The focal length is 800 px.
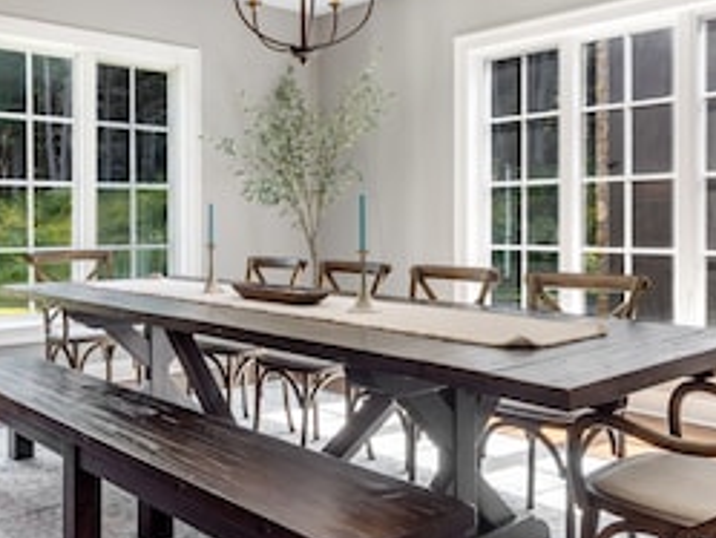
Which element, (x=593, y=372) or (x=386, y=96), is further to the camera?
(x=386, y=96)

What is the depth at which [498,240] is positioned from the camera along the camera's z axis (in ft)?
16.8

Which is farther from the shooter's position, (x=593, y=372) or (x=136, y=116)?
(x=136, y=116)

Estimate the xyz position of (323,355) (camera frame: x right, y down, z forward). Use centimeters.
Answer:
(-9, 22, 214)

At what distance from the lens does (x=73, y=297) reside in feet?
10.6

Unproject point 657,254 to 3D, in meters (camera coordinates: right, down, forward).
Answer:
(1.59, -0.09, 4.33)

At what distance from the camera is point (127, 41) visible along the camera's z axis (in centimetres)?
501

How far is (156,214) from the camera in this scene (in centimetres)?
536

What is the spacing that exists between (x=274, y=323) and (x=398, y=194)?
3160 mm

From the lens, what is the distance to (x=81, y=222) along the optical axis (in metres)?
4.95

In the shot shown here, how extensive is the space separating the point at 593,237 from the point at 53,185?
3225 mm

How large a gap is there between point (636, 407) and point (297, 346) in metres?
2.78

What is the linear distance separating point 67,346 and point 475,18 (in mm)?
3111

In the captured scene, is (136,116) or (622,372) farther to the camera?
(136,116)

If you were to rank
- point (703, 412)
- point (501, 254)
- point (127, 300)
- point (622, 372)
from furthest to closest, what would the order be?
1. point (501, 254)
2. point (703, 412)
3. point (127, 300)
4. point (622, 372)

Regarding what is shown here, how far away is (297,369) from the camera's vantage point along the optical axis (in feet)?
11.2

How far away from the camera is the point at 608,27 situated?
4.41m

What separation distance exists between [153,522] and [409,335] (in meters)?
1.08

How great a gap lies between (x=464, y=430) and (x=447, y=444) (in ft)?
0.21

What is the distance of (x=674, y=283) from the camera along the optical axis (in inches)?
168

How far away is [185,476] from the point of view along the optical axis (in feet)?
6.47

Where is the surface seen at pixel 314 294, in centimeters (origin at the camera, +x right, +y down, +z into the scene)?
(-16, 9, 296)

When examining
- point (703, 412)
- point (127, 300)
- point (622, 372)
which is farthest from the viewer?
point (703, 412)
